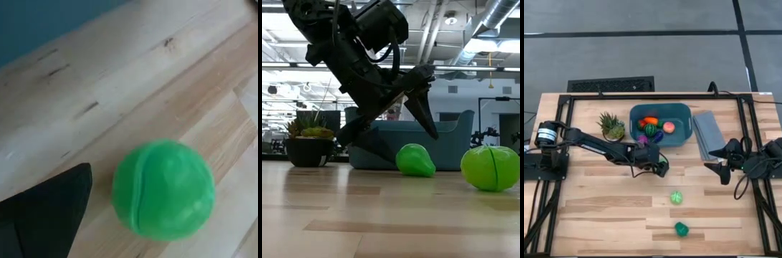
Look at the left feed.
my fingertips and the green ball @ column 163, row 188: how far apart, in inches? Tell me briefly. Straight-line range from the fingertips to the green ball @ column 163, row 188: 0.4 in.
